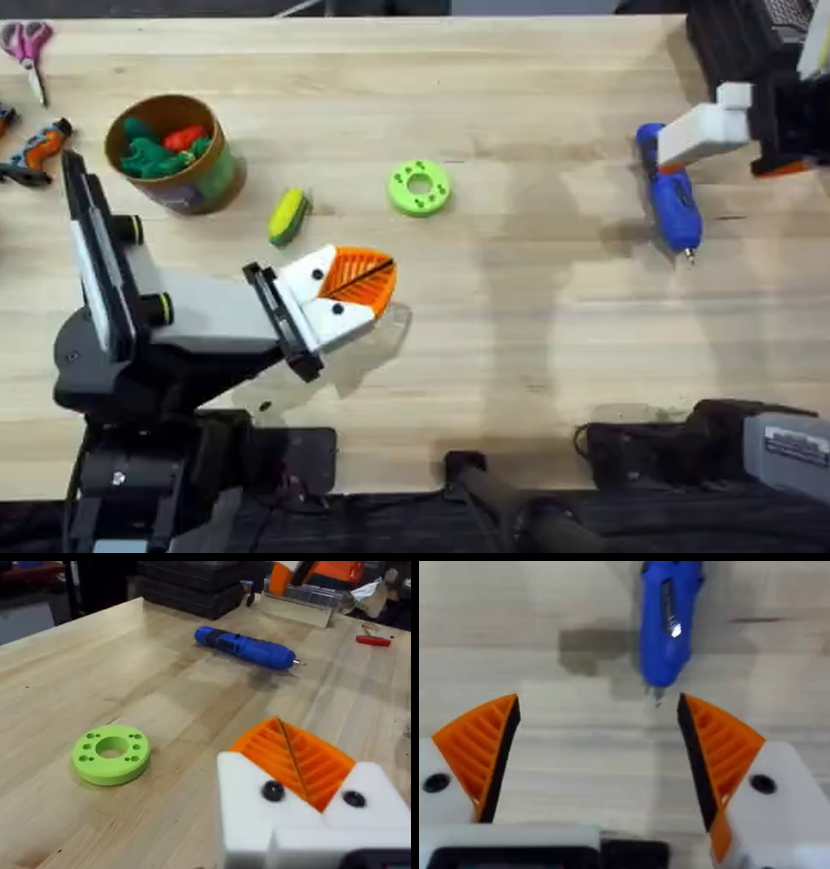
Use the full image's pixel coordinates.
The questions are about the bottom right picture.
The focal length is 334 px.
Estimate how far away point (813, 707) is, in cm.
35.2
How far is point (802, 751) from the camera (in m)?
0.37
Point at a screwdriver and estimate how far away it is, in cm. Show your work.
Pixel: (670, 603)
Opposite edges: (640, 620), (692, 621)
Apparent span = √((692 − 640)² + (621 − 620)²) = 52 px
Real span ≈ 4.6 cm
Depth = focal length × real span / apparent span = 334 × 4.6 / 52 = 29.5 cm
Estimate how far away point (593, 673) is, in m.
0.36
